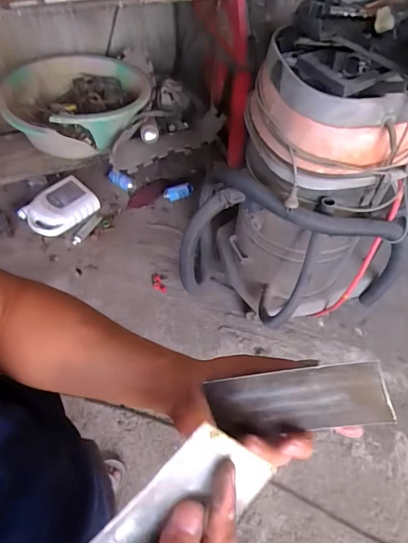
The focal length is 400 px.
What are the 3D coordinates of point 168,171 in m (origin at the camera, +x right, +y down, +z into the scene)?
(-0.184, -0.513, 2.061)

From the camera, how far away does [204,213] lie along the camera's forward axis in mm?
1190

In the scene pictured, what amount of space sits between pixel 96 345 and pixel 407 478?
1353mm

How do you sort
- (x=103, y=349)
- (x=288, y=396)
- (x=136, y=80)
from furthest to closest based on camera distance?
(x=136, y=80) > (x=103, y=349) > (x=288, y=396)

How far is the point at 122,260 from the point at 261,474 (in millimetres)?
1514

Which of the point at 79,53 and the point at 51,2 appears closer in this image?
the point at 51,2

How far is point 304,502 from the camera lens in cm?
122.0

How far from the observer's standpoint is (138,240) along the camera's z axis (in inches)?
71.62

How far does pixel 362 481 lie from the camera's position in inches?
51.15

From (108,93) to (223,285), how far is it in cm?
90.8

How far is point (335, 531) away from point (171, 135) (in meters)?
1.515

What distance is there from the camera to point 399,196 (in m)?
1.168

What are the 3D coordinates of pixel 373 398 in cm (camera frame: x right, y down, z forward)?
(12.8, 9.7, 30.4)

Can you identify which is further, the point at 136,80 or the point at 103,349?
the point at 136,80

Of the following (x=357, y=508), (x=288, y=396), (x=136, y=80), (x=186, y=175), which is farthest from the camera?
(x=186, y=175)

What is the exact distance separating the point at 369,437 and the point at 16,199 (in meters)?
1.819

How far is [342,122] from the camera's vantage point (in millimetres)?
879

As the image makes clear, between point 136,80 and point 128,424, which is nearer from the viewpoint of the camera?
point 128,424

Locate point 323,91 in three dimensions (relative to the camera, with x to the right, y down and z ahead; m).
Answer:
(0.252, -0.382, 0.857)

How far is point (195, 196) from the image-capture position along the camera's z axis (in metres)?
1.875

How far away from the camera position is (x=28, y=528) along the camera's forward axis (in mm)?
292

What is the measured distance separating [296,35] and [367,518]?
1364mm

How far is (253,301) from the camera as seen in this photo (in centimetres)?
146.7
